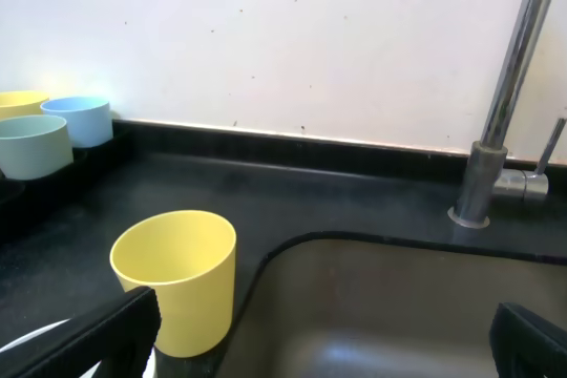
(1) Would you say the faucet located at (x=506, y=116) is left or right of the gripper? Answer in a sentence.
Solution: To bring the tool in line with the faucet located at (x=506, y=116), nudge it right.
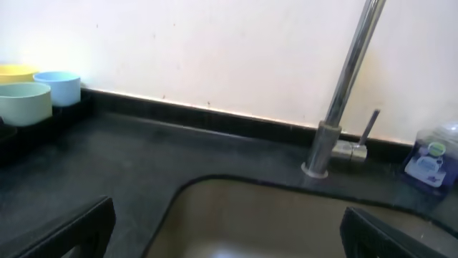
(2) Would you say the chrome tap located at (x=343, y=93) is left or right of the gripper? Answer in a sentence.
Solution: To bring the tool in line with the chrome tap located at (x=343, y=93), nudge it right.
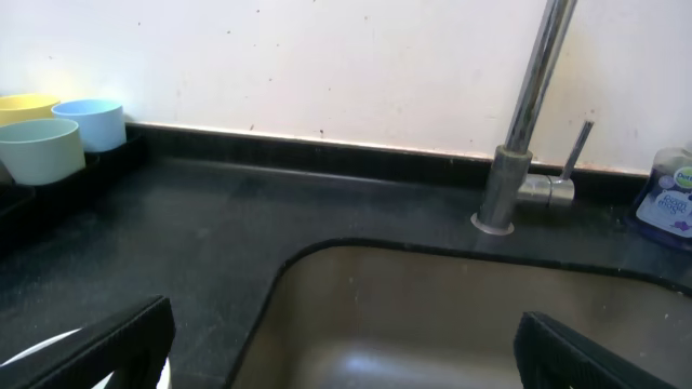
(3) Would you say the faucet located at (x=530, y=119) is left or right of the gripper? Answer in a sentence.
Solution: To bring the tool in line with the faucet located at (x=530, y=119), nudge it right.
